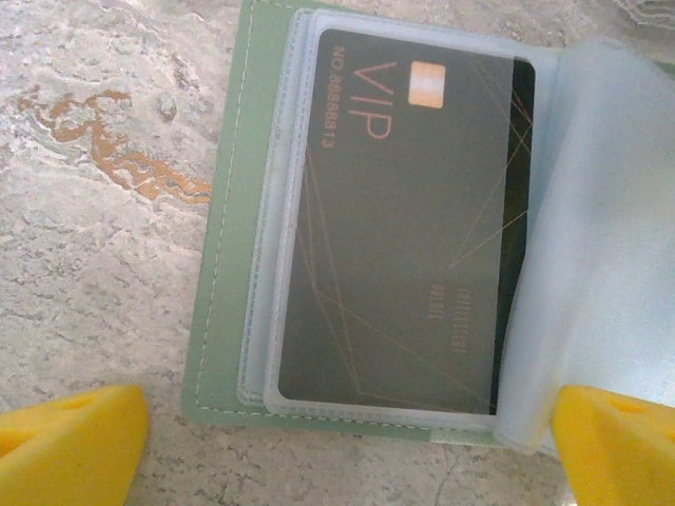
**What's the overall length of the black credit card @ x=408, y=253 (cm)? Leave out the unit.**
8.6

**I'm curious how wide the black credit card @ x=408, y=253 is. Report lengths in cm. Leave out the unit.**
5.3

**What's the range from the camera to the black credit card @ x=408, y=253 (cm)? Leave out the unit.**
9.5

